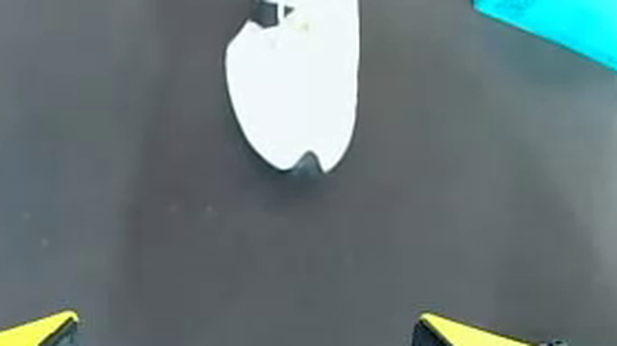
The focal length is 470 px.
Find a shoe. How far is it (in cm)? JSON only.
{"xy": [294, 58], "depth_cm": 35.2}
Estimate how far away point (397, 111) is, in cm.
43.5
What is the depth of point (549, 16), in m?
0.47
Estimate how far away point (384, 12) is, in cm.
47.6
